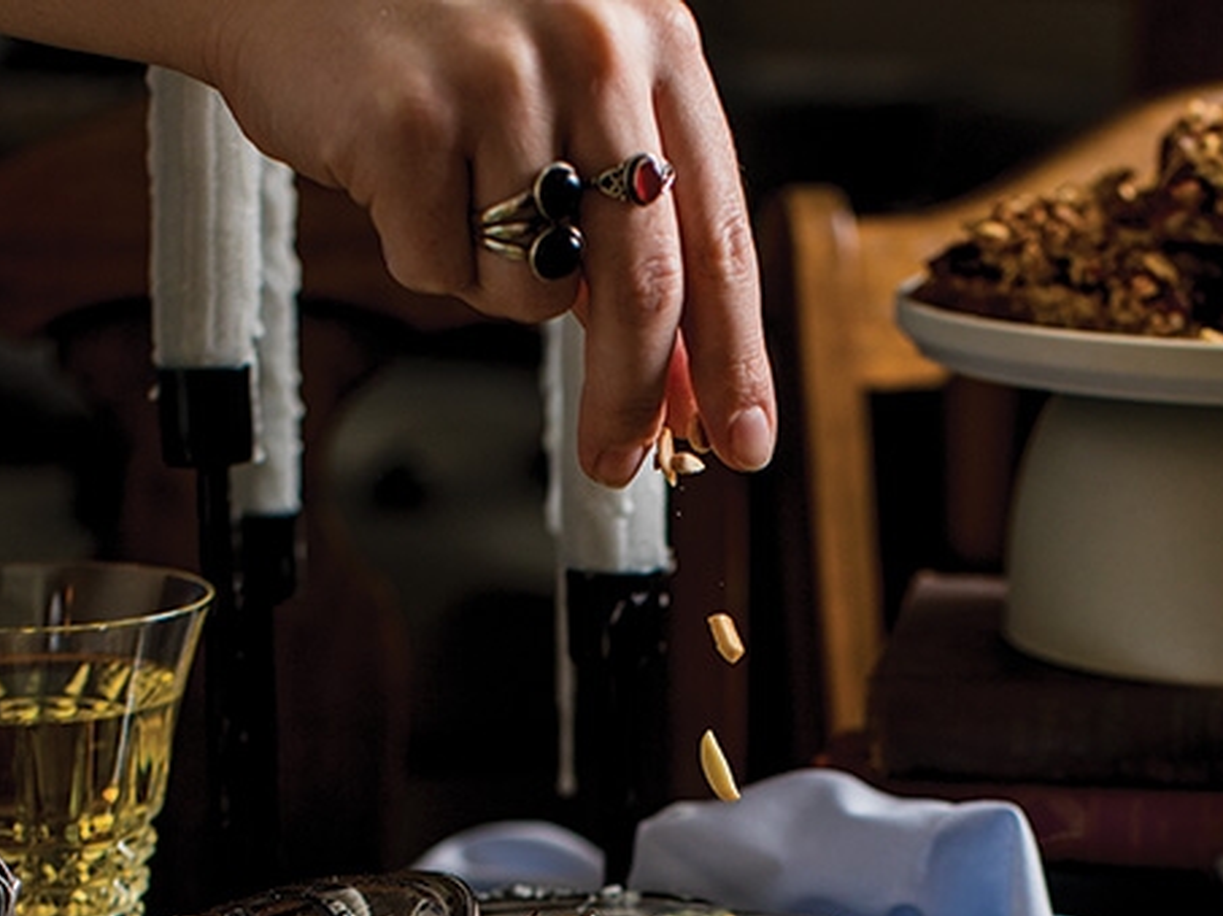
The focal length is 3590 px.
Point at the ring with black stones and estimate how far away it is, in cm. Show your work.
Pixel: (538, 247)
Edge pixels: (481, 233), (579, 255)
Size in pixels = sqrt((579 - 481)^2 + (255 - 233)^2) = 100 px
True size ≈ 2.5 cm
Depth = focal length * true size / size in pixels = 3590 * 2.5 / 100 = 89.8 cm
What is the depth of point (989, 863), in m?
1.120
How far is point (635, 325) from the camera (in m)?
0.923
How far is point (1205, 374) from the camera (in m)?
1.173
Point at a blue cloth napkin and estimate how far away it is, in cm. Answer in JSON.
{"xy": [897, 890], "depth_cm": 113.6}
